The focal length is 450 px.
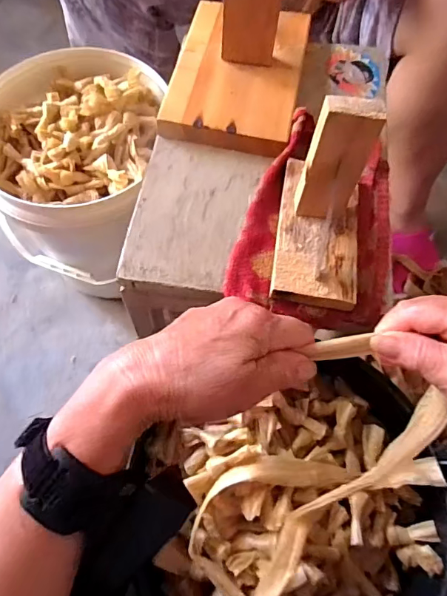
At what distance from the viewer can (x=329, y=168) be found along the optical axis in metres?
0.363

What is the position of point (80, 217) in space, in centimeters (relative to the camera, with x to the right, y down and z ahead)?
(-19.2, -10.9, 58.8)

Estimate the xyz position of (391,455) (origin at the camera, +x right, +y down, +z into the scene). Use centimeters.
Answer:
(12.8, 11.8, 36.8)

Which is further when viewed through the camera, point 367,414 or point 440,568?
point 367,414

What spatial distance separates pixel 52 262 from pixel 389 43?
0.633m

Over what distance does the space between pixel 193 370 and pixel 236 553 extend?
0.280 m

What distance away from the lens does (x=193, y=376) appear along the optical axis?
25.2 cm

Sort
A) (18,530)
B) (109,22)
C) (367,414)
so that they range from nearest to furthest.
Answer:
(18,530) < (367,414) < (109,22)

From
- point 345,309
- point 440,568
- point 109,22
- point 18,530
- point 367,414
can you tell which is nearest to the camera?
point 18,530

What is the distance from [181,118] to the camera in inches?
18.07

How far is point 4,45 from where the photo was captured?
1.202 m

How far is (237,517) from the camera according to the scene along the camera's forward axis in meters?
0.453

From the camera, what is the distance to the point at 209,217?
0.440m

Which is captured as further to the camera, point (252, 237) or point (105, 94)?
point (105, 94)

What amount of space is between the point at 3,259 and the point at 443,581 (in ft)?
2.867

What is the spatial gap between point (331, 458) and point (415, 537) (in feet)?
0.352

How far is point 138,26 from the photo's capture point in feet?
2.553

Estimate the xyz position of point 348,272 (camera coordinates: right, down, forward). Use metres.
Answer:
(0.109, -0.024, 0.404)

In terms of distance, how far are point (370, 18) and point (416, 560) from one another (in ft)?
2.279

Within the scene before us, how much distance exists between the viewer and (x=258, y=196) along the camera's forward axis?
440 millimetres

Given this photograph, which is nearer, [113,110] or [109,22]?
[113,110]

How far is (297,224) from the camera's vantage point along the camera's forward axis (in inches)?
16.44

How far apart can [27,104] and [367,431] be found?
659 millimetres
